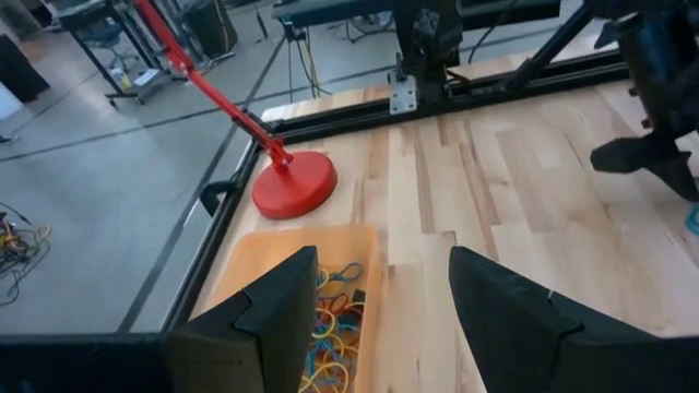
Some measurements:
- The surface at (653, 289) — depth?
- About 34.0 centimeters.
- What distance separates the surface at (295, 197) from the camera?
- That's 55.6 centimeters.
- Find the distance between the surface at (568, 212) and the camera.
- About 43.0 centimeters.
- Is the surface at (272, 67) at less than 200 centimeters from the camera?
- no
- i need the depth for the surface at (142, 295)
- 176.7 centimeters.
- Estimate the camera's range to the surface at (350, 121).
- Looks like 69.5 centimeters.
